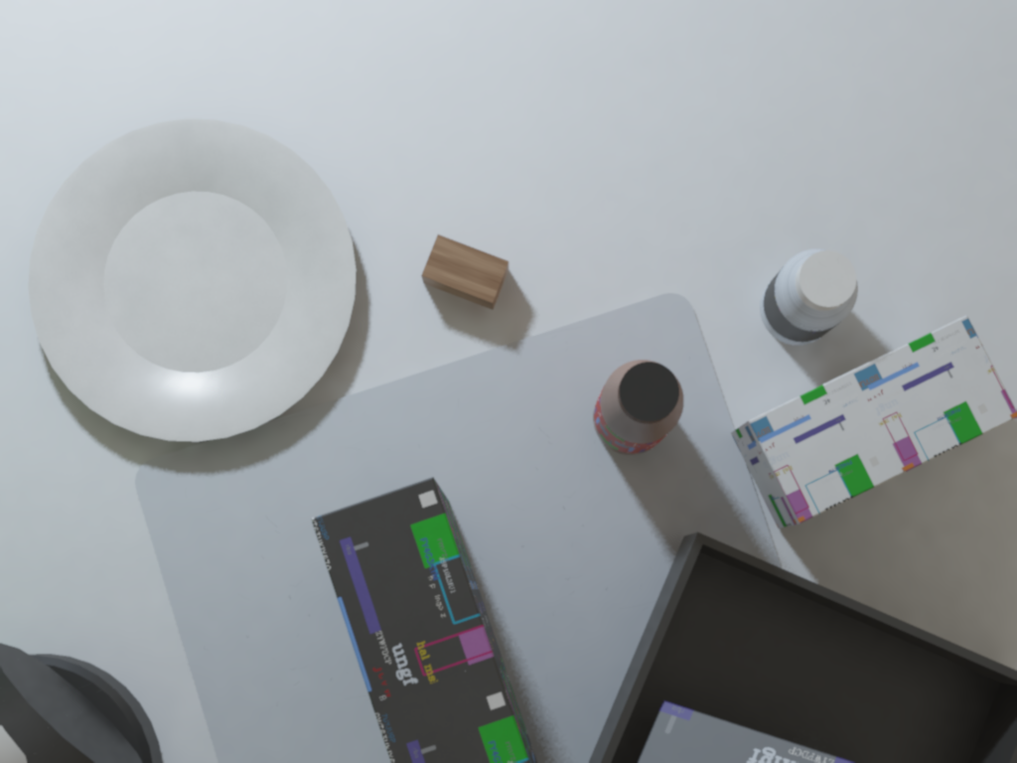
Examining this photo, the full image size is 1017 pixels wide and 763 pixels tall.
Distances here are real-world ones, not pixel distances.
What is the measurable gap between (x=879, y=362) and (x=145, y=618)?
0.433 meters

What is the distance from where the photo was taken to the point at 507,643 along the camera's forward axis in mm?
1010

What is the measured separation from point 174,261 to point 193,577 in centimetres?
18.2

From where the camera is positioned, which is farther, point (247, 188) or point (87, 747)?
point (247, 188)

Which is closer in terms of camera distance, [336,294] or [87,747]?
[87,747]

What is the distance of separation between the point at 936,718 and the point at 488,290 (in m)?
0.348

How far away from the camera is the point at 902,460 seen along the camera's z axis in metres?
0.945

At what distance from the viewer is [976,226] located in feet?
3.411

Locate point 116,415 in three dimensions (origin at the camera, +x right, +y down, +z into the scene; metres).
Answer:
(-0.222, 0.019, 1.010)

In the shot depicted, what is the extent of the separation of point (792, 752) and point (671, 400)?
191 mm

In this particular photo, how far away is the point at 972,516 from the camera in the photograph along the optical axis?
102.0 cm

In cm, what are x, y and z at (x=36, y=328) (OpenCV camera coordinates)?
(-26.9, -3.0, 101.5)

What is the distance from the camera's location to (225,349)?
1025 millimetres

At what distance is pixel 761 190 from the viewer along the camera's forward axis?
3.418ft

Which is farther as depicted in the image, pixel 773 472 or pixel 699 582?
pixel 699 582

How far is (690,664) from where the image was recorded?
3.299 feet

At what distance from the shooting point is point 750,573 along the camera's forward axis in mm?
1011
